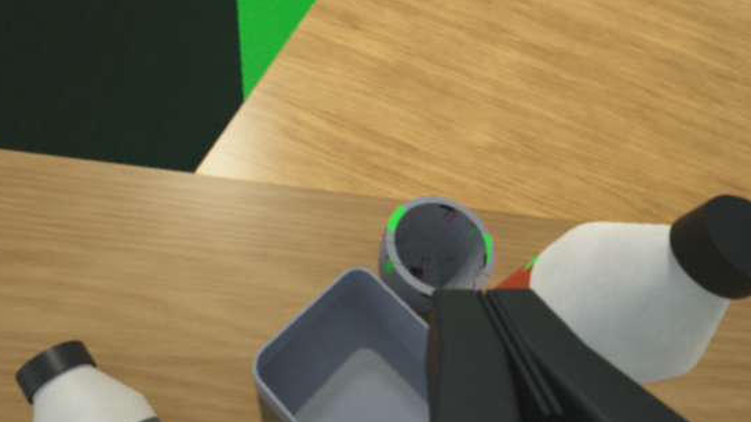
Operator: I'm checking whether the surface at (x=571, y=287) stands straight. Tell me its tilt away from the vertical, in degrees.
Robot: 31°
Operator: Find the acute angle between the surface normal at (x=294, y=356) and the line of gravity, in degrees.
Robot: 0°
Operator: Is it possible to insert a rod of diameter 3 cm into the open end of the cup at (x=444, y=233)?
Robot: Yes
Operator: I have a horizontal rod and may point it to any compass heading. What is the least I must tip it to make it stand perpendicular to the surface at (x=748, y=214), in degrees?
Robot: 90°
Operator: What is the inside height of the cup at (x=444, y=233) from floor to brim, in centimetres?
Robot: 5 cm
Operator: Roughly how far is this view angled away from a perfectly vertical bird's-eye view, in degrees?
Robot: 33°
